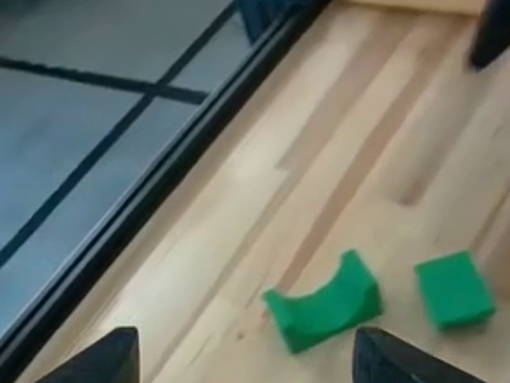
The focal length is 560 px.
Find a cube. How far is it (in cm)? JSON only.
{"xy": [453, 288], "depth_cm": 29.5}
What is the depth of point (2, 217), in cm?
205.4
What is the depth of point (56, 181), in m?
2.067
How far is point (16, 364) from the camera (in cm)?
39.6
